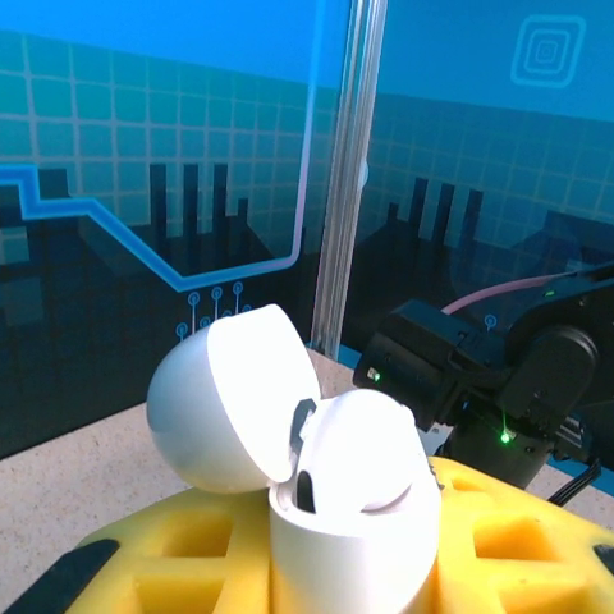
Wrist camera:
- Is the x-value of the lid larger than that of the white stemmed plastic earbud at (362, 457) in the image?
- no
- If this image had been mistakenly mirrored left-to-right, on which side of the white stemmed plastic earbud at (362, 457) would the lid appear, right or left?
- right
